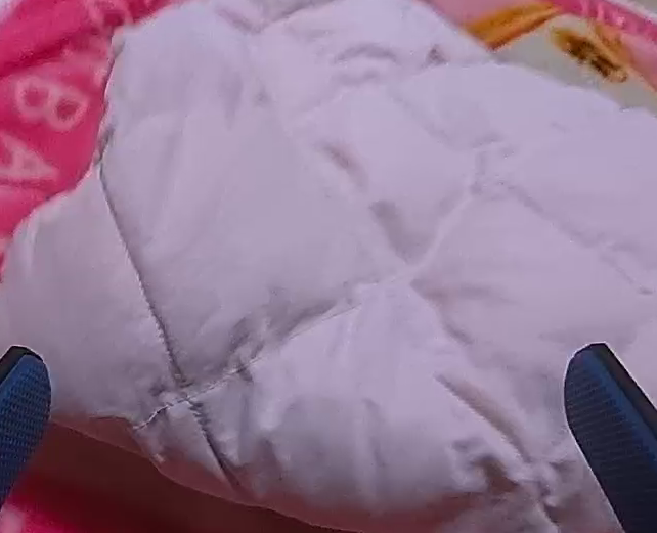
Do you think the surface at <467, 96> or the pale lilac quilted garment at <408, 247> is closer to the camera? That would be the pale lilac quilted garment at <408, 247>.
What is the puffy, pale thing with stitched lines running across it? It looks like a padded, quilted piece of fabric, such as a puffer jacket or a small quilt.
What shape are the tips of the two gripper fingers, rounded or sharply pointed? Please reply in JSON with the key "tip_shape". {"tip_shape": "rounded"}
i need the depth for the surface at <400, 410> About 164 millimeters from the camera.
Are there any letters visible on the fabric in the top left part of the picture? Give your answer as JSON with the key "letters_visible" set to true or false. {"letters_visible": true}
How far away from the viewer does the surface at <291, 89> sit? The depth is 243 millimeters.
